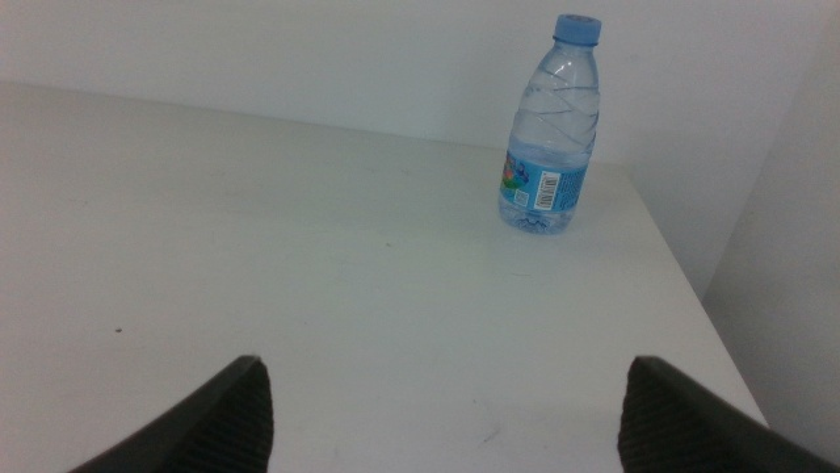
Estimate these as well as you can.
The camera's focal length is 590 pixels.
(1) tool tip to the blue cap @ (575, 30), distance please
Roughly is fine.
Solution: roughly 14 in
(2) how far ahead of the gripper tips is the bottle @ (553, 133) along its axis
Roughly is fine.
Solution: roughly 14 in
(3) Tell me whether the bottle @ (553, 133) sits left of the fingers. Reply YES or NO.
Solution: NO
